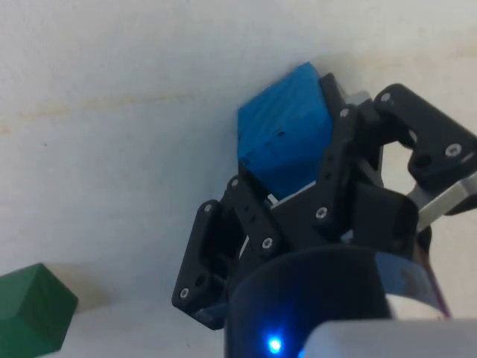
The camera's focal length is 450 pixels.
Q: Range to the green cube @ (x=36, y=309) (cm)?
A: 32.9 centimetres
